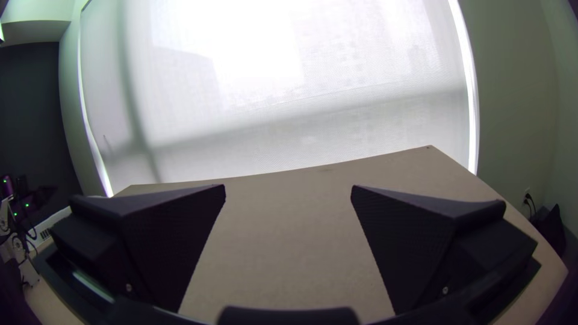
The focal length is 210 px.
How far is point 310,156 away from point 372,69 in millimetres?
333

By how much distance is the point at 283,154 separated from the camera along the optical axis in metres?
0.67

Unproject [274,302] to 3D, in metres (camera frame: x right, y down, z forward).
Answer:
(-0.016, 0.184, 0.177)

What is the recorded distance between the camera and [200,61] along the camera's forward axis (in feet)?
2.07

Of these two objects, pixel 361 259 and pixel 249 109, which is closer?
pixel 361 259

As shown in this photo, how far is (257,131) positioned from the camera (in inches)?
26.10

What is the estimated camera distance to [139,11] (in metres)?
0.61

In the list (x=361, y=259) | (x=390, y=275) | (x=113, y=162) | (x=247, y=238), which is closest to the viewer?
(x=390, y=275)

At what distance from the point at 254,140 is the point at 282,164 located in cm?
11.7

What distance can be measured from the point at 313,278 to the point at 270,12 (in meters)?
0.67

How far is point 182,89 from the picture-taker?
66.6 cm

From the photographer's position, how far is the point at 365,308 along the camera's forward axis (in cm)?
14.3

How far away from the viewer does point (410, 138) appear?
23.47 inches

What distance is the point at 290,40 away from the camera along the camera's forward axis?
0.58 m

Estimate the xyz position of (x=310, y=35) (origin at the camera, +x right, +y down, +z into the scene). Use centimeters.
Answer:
(6.4, -30.8, 56.5)

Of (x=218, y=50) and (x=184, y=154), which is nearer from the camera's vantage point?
(x=218, y=50)

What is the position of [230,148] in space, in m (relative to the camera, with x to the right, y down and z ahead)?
(-0.201, 0.036, 0.692)

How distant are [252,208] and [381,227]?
0.37m

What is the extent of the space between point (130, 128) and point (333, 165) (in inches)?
34.90

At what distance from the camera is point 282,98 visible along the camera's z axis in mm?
626

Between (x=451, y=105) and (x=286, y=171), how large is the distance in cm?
60.4

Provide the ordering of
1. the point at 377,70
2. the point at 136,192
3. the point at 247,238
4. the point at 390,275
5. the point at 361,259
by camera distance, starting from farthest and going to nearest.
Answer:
1. the point at 136,192
2. the point at 377,70
3. the point at 247,238
4. the point at 361,259
5. the point at 390,275

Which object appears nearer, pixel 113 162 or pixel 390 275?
pixel 390 275
